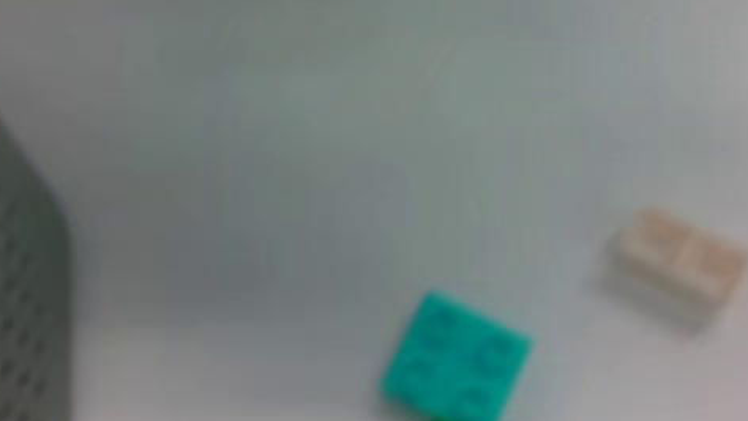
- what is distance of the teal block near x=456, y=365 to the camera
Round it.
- 26cm
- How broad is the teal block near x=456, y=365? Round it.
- 3cm
